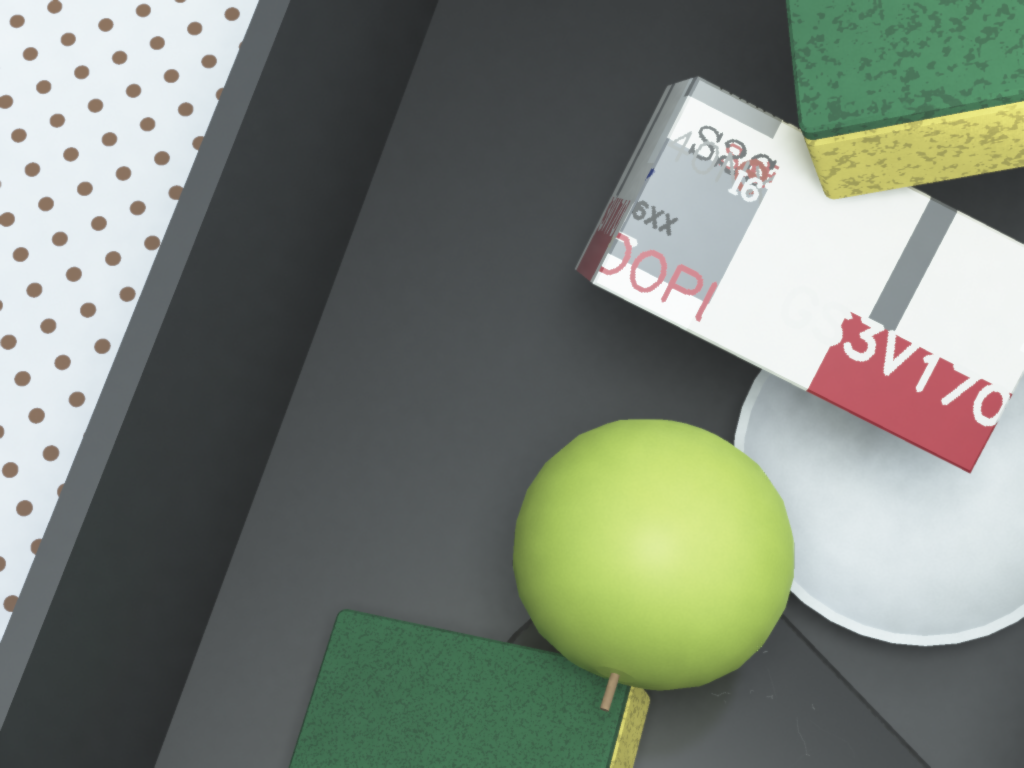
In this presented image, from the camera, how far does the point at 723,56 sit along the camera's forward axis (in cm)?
68.6

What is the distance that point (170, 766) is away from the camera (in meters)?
0.610

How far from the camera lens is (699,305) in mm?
546

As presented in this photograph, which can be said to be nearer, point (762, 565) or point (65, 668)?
point (65, 668)

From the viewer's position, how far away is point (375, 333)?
0.655 m

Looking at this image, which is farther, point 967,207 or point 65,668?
point 967,207

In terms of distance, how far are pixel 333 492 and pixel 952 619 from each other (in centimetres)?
19.9

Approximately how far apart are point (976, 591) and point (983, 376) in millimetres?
94

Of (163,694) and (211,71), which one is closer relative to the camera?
(163,694)

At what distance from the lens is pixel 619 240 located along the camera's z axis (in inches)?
21.37

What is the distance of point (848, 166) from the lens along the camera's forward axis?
1.718ft

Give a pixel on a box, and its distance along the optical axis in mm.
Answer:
(815, 273), 546 mm

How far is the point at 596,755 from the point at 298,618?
4.65 inches

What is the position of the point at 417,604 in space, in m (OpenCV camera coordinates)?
(-0.030, 0.070, 0.626)

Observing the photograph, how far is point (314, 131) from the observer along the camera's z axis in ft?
1.878

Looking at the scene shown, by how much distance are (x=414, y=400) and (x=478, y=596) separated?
0.225 ft

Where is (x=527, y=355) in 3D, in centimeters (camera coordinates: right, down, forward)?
(0.5, -0.9, 65.2)

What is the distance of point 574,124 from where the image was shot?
67.8 cm
